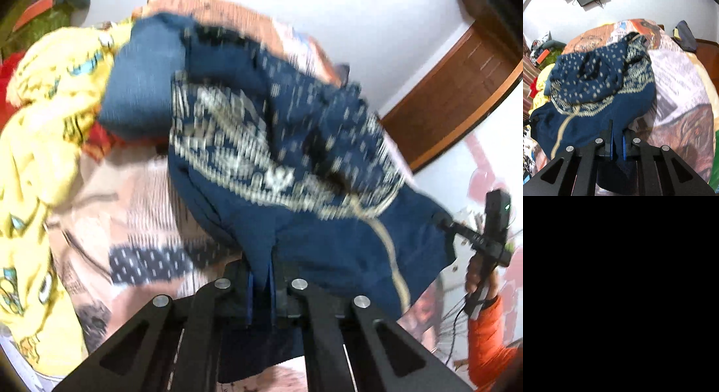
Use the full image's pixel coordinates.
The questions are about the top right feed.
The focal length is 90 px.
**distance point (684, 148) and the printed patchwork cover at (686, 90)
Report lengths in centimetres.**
12 cm

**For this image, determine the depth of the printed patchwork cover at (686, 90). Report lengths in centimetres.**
17 cm

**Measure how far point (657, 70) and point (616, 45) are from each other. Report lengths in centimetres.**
18 cm

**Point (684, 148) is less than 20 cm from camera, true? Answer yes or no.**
yes

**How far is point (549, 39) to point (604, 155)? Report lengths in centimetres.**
201 cm

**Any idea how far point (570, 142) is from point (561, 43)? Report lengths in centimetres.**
178 cm

